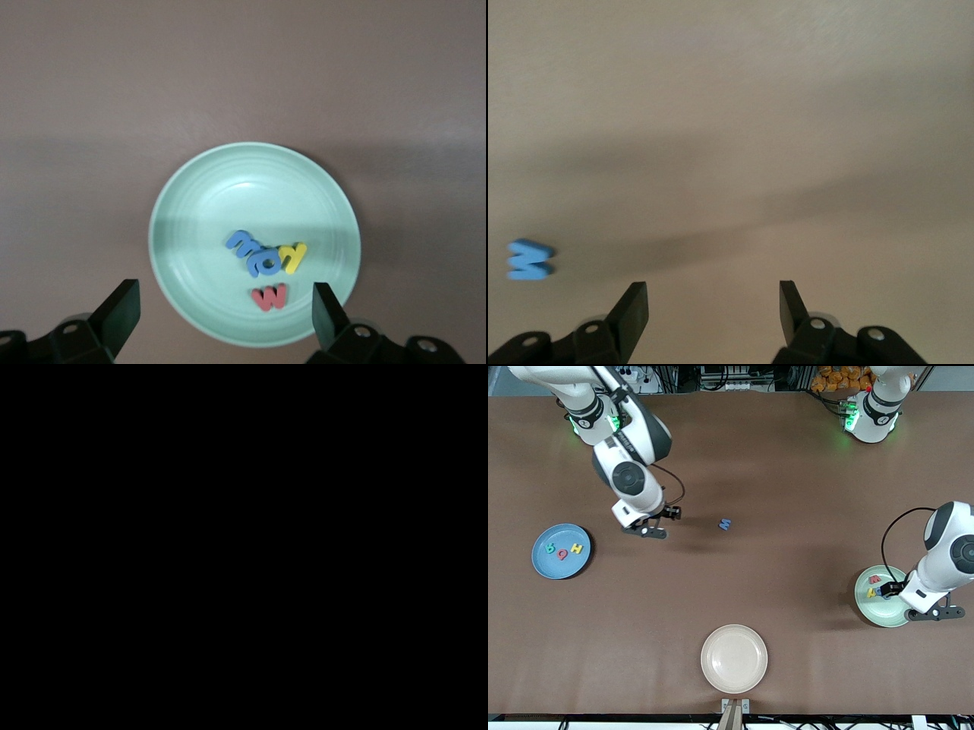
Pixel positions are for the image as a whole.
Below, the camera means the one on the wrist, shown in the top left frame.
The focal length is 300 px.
> What would it take, sideways and vertically, for the arm to point at the green plate seen at (189, 198)? Write numbers in words.
left forty-five millimetres, then up thirty-seven millimetres
> Which side would I find the yellow r-like letter seen at (292, 257) on relative to my fingers, left or right?
right
> Tool tip moves 70 millimetres along its heading. Still short of the green plate seen at (189, 198) afterwards? Yes or no?
yes
